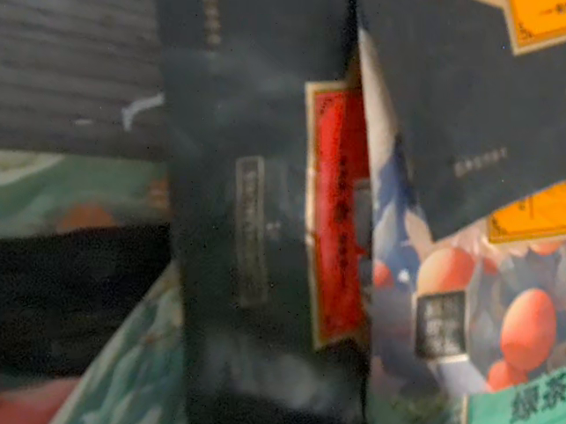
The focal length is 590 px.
<question>Between the point at 235,171 and the green label at 536,406, which is at greater depth?</question>
<answer>green label at 536,406</answer>
<question>The point at 20,71: more than 2 in from the lens or not?</question>
<answer>yes</answer>
<question>Compute the norm of the vector from the green label at 536,406 to the point at 187,95. Answer in inches. Round it. Just the number.</question>
<answer>3</answer>
<question>What's the spatial distance between the point at 20,71 and the point at 554,177? Answer in inches. Round it. Just the number.</question>
<answer>3</answer>
<question>Can you tell how far the point at 433,380 is from the camera? Answer in inches. Round it. Just the number.</question>
<answer>4</answer>
<question>What's the distance to the point at 554,177 from the camera position? Answer in inches. Round it. Just the number.</question>
<answer>3</answer>
